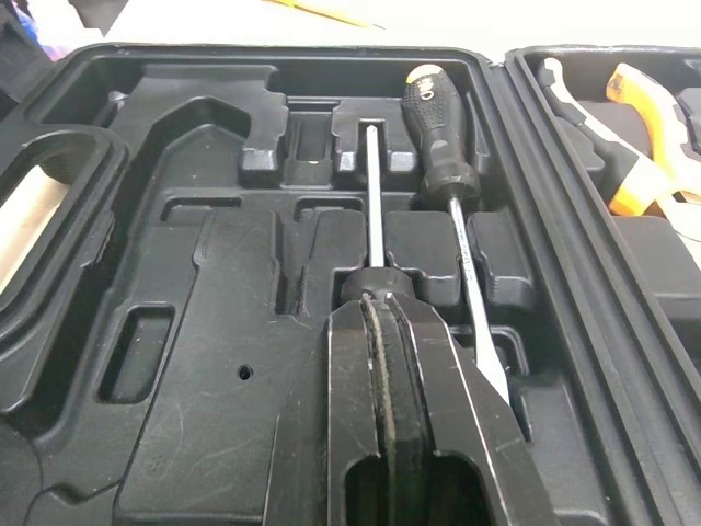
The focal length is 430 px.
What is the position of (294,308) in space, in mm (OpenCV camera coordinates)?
(-16, 14, 127)

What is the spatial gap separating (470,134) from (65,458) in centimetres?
17.0

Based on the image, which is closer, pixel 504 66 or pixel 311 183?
pixel 311 183

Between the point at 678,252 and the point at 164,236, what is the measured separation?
0.165 m

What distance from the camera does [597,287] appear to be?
0.115 meters

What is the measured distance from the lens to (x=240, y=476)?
0.298 feet

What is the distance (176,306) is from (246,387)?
0.043 meters

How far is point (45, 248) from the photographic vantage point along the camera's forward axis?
0.410 ft

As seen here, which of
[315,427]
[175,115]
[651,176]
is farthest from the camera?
[175,115]

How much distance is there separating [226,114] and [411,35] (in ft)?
0.543

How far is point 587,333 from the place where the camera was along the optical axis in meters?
0.106

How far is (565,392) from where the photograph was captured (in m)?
0.101

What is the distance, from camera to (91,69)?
7.85 inches

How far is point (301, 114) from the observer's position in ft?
0.661

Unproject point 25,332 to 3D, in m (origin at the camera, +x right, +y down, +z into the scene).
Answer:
(-0.085, 0.019, 0.112)

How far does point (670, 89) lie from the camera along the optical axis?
20.0 cm

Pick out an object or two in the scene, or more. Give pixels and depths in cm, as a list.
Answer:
- slim screwdriver (372,197): 14.9 cm
